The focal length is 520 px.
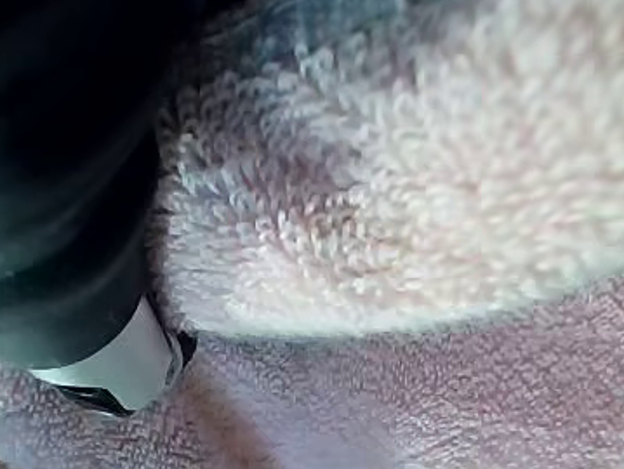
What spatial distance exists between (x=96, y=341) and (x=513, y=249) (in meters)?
0.077

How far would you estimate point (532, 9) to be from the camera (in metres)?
0.082

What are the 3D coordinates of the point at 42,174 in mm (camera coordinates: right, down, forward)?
(-30, -7, 55)

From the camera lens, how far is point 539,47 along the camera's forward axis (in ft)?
0.282

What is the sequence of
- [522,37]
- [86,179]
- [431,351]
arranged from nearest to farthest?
[86,179]
[522,37]
[431,351]

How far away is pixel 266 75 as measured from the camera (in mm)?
78

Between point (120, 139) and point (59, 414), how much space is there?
5.8cm

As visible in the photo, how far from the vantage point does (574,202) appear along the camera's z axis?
10.2 cm

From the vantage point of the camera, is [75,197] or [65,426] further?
[65,426]

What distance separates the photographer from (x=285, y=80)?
0.079 metres

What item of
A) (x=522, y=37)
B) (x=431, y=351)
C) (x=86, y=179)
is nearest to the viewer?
(x=86, y=179)

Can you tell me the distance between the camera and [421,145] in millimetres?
90

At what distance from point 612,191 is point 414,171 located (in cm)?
3.8

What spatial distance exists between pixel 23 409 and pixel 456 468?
91 millimetres

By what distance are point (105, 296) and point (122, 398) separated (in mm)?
19

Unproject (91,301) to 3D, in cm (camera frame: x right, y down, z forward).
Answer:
(-3.1, 0.9, 6.8)

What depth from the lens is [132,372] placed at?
0.073m

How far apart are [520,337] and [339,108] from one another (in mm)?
61

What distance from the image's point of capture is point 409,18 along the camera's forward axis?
7.9cm

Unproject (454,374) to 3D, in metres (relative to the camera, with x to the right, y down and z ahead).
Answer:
(0.029, 0.029, 0.110)

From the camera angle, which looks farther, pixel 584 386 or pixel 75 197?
pixel 584 386

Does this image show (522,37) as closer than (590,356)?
Yes

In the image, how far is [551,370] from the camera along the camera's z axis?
11.4 centimetres
